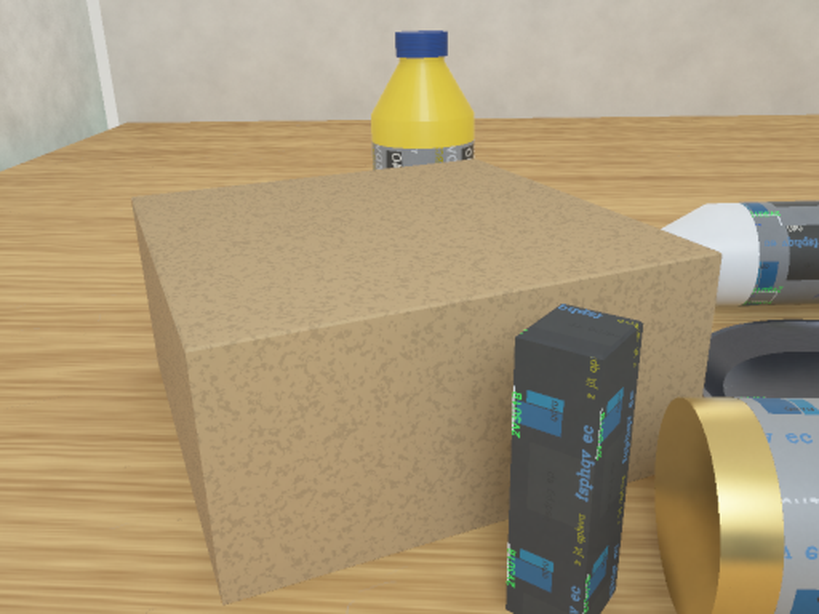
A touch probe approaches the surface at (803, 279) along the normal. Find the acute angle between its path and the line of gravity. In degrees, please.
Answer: 80 degrees.
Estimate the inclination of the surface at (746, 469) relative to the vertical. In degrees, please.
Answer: 56 degrees.
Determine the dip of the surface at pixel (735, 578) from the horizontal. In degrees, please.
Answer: 83 degrees.
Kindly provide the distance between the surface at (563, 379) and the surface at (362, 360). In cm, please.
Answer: 6.1 cm.
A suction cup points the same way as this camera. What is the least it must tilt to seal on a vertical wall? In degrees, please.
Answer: 22 degrees.
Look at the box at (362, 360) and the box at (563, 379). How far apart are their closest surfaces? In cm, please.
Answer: 2.3 cm.
